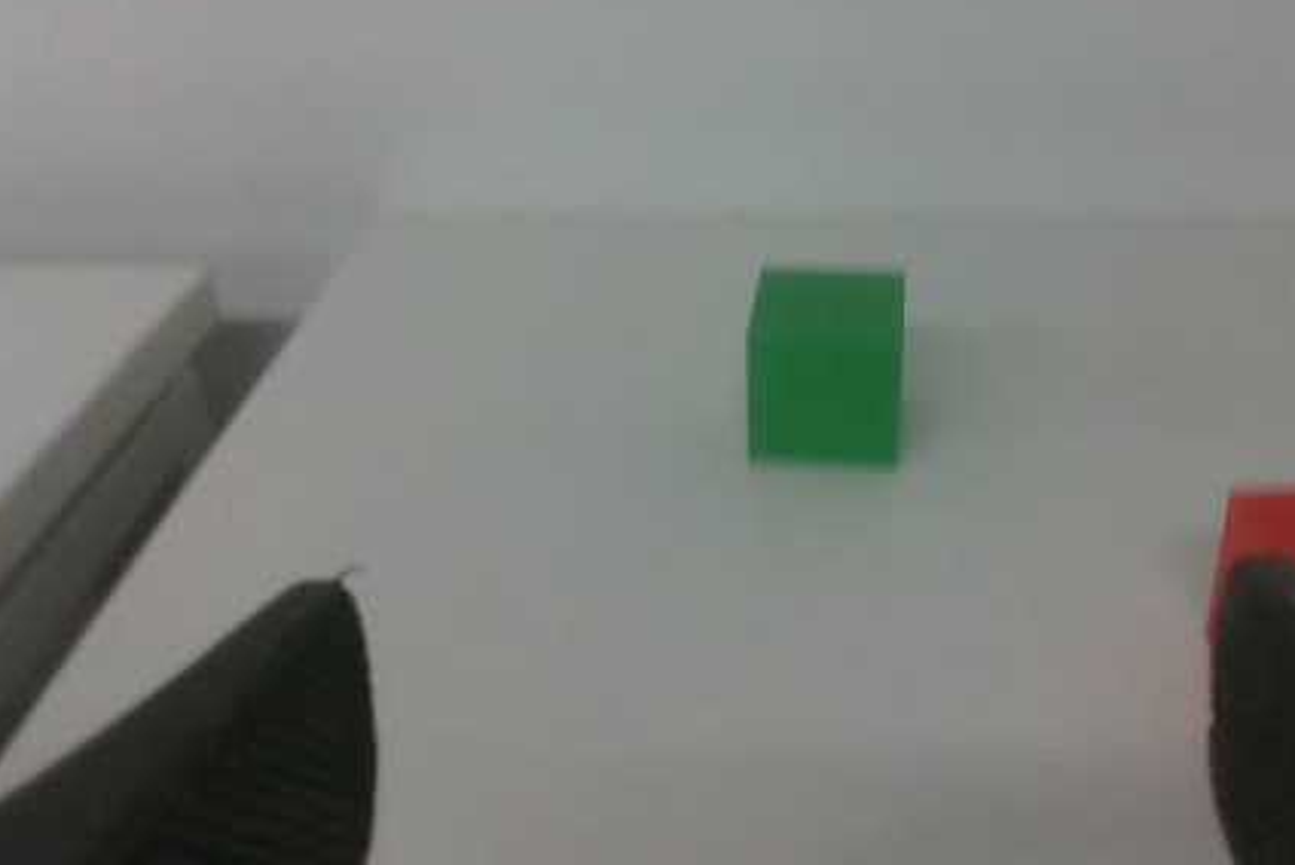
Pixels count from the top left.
- Is the green cube's width bigger than 0.08m?
- no
- Find the depth of the green cube. I need it in metres. No need to be exact.
- 0.46m
